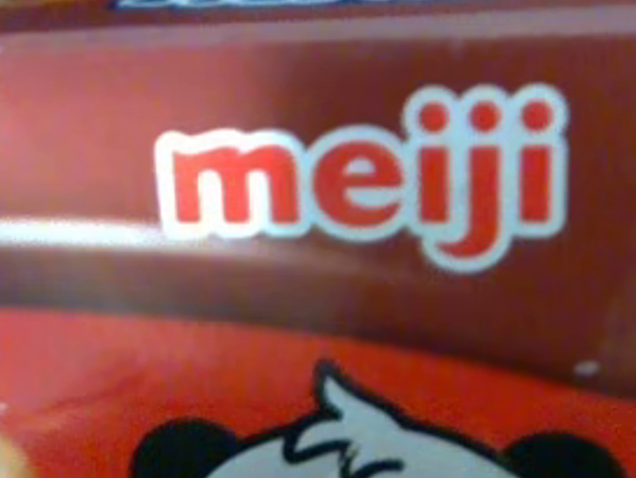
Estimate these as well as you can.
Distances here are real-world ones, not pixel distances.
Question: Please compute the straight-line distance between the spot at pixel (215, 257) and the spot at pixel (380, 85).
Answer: Looks like 1.7 cm.

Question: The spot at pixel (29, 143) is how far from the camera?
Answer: About 5.5 cm from the camera.

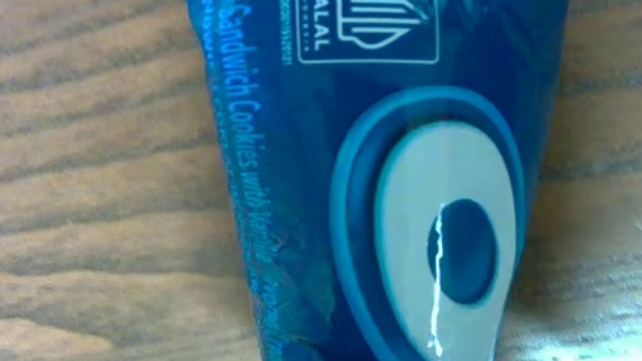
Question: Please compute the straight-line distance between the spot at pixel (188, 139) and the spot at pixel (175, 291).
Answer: Looks like 3.6 cm.

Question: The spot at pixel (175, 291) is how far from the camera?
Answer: About 11.6 cm from the camera.

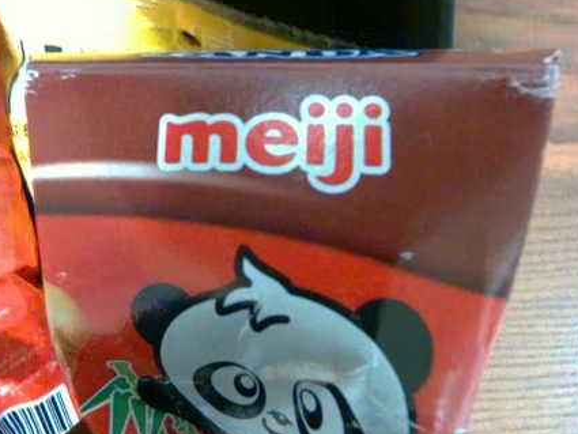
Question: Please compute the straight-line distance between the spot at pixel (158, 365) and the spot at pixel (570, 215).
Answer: Looks like 18.8 cm.

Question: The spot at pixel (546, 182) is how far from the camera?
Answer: About 18.4 cm from the camera.

